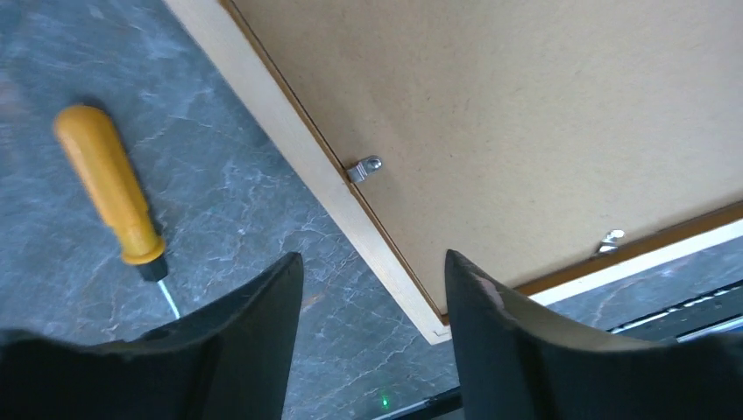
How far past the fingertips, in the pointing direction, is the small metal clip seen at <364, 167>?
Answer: 38 mm
